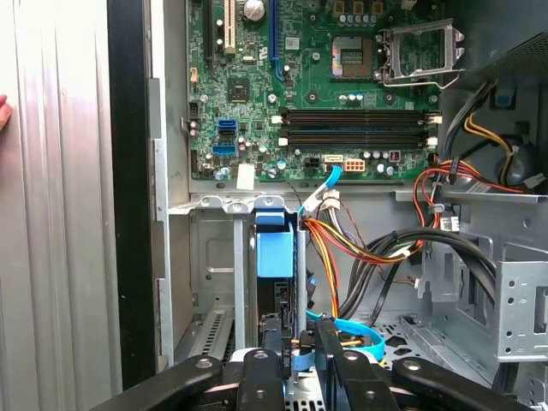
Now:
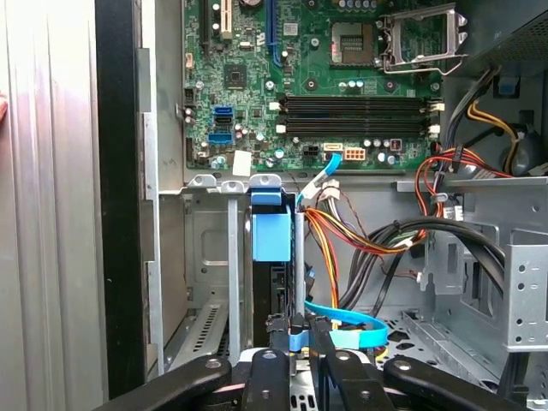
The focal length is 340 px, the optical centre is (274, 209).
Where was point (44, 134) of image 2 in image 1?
[53, 146]
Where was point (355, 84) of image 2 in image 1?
[355, 97]
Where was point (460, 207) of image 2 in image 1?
[456, 218]
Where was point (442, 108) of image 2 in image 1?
[439, 120]
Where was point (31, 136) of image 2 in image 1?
[40, 147]
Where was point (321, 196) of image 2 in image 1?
[322, 206]
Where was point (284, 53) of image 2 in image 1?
[286, 67]
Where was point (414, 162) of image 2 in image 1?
[413, 172]
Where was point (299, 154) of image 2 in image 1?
[300, 165]
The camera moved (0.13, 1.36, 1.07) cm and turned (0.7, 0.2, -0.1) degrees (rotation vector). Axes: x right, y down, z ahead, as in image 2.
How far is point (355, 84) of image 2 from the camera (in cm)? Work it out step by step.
Same point in image 1: (355, 97)
Lens distortion: small
Without the rotation = (355, 97) rotated by (-0.7, -0.2, 0.1) degrees = (354, 102)
Disparity in y = 102 - 84 = 18 px
Pixels from centre = 102 - 209 = -107 px
Depth = (focal length · move down - pixels from centre · move ahead) / disparity = (340 · 1.36 - (-107) · 1.07) / 18 = (462.4 - (-114.49)) / 18 = 576.89 / 18 = 32.0 cm
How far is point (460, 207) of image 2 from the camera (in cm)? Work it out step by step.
Same point in image 1: (456, 218)
Lens distortion: small
Without the rotation = (456, 218) rotated by (-0.7, -0.2, 0.1) degrees = (455, 222)
Disparity in y = 222 - 207 = 15 px
Pixels from centre = 222 - 209 = 13 px
Depth = (focal length · move down - pixels from centre · move ahead) / disparity = (340 · 1.36 - 13 · 1.07) / 15 = (462.4 - 13.91) / 15 = 448.49 / 15 = 29.9 cm
